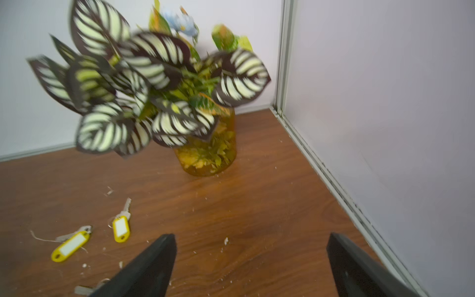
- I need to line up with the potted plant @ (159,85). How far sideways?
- left by 9.4 centimetres
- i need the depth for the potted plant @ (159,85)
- 17.0 centimetres
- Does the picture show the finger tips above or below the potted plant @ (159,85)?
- below
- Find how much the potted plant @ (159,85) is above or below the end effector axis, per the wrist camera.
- up by 6.7 centimetres
